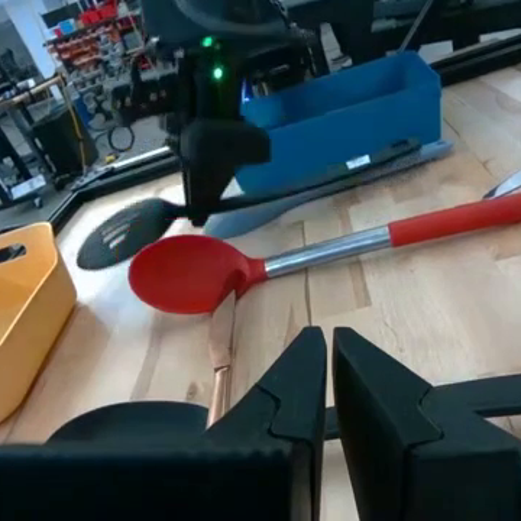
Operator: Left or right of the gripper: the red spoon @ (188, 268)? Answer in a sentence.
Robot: With respect to the fingers, the red spoon @ (188, 268) is located on the left.
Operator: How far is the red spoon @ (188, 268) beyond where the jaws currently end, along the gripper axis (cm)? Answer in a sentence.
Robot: In the pointing direction, the distance still to close between the jaws and the red spoon @ (188, 268) is 26.0 cm.
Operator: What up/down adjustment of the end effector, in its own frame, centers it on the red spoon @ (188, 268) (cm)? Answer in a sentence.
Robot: The gripper's vertical error to the red spoon @ (188, 268), expressed in its own frame, is 7.8 cm down.
